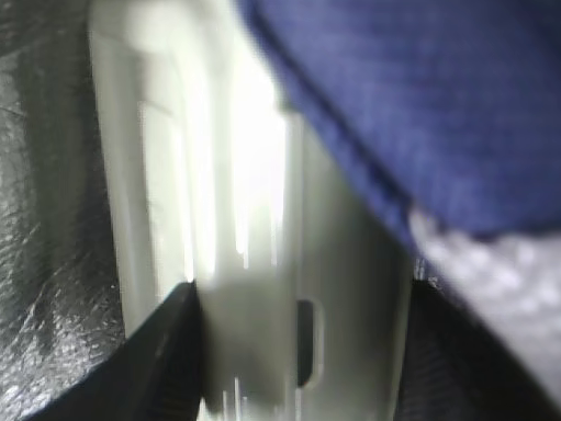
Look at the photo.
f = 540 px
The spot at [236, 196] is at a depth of 3.5 inches.
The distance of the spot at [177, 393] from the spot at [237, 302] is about 0.8 inches.
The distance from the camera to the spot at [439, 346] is 3.6 inches.
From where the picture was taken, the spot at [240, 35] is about 3.1 inches away.
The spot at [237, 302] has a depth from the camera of 3.7 inches.
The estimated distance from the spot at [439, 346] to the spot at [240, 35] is 2.4 inches.
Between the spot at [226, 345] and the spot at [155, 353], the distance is 0.6 inches.
